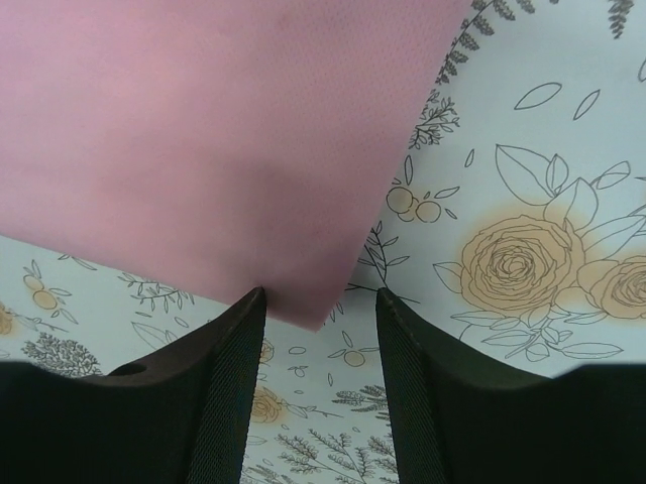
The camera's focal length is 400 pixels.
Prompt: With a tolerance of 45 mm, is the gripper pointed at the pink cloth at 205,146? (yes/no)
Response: no

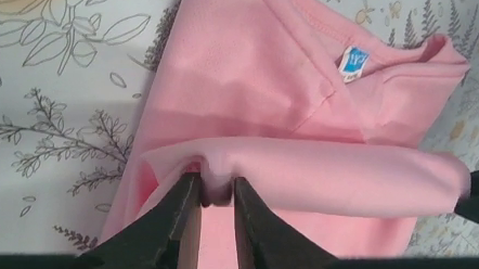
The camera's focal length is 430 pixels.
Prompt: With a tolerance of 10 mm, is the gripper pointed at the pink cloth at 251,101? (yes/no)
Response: no

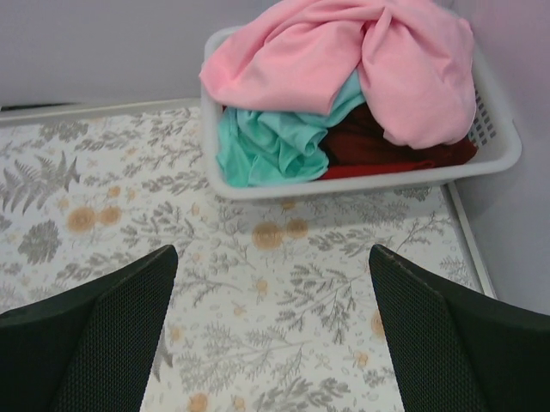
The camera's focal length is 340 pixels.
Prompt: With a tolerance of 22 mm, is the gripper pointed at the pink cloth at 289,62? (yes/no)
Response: no

